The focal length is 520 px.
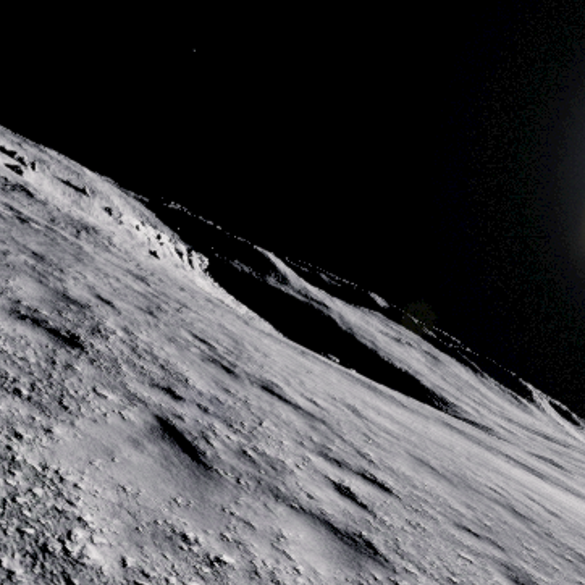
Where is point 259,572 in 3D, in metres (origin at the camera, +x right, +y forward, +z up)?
(-0.21, 3.16, -1.83)

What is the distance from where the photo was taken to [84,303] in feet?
27.5

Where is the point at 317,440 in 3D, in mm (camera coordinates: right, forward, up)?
(365, 7001, -2106)

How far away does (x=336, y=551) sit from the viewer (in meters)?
3.92

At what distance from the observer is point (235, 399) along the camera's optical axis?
276 inches

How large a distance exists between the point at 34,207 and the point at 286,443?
60.4 metres

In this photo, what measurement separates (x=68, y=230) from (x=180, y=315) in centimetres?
4999

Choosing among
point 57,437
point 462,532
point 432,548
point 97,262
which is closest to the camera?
point 57,437

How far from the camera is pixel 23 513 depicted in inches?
109

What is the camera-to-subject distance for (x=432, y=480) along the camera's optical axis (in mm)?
7922

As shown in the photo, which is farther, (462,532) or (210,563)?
(462,532)

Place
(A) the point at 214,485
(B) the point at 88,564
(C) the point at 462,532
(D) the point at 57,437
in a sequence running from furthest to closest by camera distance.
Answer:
(C) the point at 462,532 → (A) the point at 214,485 → (D) the point at 57,437 → (B) the point at 88,564

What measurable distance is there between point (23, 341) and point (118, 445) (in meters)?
1.99

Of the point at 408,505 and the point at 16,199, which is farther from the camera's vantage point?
the point at 16,199

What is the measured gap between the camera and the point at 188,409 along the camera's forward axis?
567cm

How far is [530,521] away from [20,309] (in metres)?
8.64

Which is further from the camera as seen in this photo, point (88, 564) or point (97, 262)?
point (97, 262)

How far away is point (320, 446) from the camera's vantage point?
6.75 meters

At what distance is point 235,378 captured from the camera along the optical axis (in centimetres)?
826

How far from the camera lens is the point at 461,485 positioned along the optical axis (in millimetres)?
8642

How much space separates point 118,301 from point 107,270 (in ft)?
12.4

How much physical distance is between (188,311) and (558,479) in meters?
50.7

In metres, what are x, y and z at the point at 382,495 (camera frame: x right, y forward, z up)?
(1.10, 5.94, -2.49)
